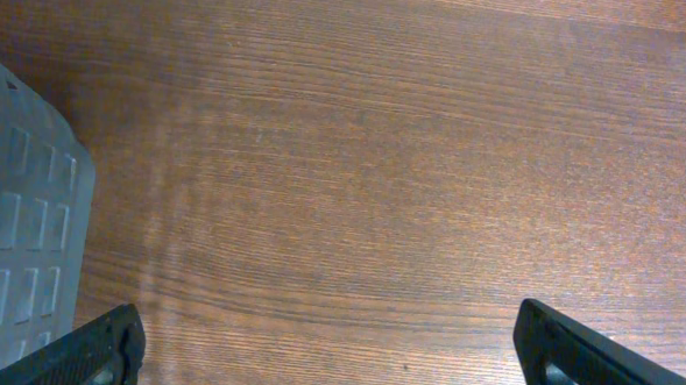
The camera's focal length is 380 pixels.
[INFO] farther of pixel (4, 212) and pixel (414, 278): Pixel (414, 278)
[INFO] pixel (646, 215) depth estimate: 0.305 m
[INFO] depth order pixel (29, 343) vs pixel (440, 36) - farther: Pixel (440, 36)
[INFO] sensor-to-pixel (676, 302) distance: 0.294 m
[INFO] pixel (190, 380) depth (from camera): 0.258 m
